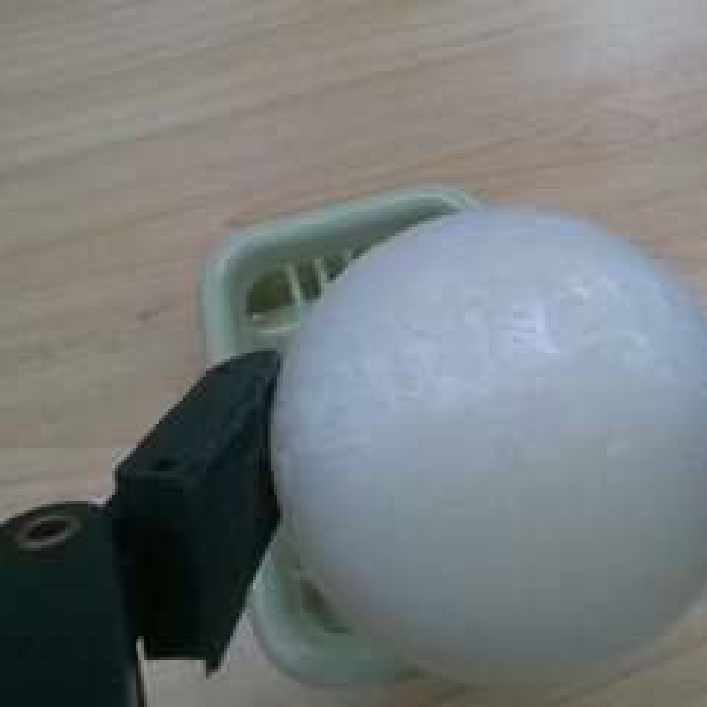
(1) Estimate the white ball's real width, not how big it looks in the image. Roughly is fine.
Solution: 6 centimeters
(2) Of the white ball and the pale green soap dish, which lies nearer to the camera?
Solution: the white ball
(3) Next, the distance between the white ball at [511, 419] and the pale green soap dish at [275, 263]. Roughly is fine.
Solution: 13 centimeters
